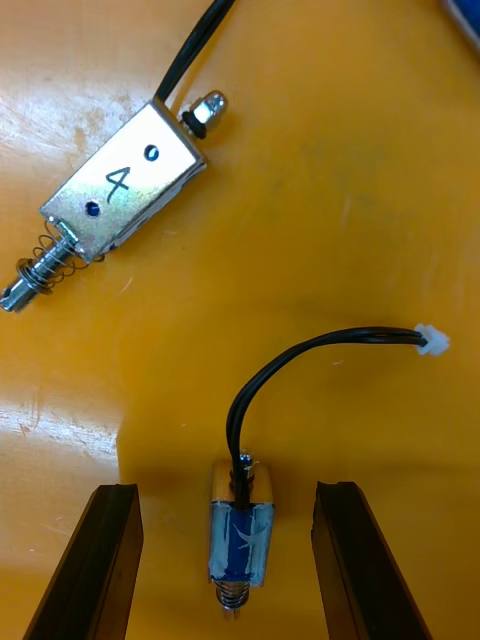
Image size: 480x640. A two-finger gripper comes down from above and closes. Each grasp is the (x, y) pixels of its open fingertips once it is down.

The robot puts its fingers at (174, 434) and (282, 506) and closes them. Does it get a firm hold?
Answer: No

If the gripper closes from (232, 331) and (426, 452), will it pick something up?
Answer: No

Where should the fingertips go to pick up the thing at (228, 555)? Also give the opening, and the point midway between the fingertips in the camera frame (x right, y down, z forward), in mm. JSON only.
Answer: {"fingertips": [[170, 509], [309, 511]], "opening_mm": 38, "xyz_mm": [3, 54, 106]}

